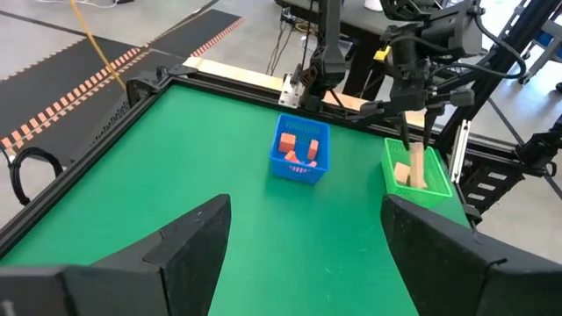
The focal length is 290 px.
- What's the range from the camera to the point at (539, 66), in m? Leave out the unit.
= 3.191
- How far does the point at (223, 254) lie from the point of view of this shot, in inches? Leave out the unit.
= 3.7
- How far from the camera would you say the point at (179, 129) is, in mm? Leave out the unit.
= 608
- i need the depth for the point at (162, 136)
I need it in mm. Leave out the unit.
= 582
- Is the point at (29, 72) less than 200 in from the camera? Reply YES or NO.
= YES
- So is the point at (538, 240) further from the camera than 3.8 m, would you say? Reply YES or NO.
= NO
